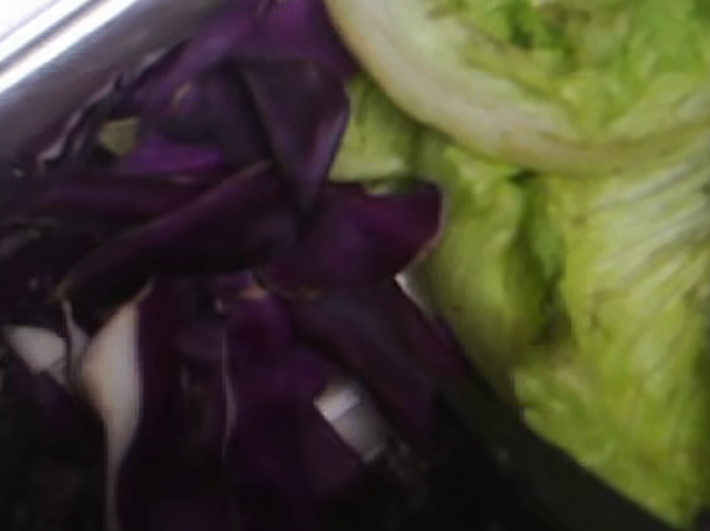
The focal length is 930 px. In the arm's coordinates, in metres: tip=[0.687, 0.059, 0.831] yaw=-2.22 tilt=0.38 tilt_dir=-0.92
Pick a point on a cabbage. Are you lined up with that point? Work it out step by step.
Cabbage: pixel (205, 344)
Spot straight below the gripper: (220, 434)
Gap right in the picture ~ -0.002 m
Gap up in the picture ~ 0.012 m
Picture right, in the arm's axes = (cos(yaw), sin(yaw)) = (cos(-2.22), sin(-2.22)) = (-0.605, -0.797)
Picture up, in the arm's axes = (-sin(yaw), cos(yaw)) = (0.797, -0.605)
Move = gap right * picture right + gap up * picture up = -0.002 * (-0.605, -0.797) + 0.012 * (0.797, -0.605) = (0.011, -0.006) m
New position = tip + move = (0.687, 0.059) + (0.011, -0.006) = (0.698, 0.053) m
Length of the move = sqrt(0.011**2 + (-0.006)**2) = 0.013 m
Lined up (within 0.02 m)? 0.013 < 0.02, so yes
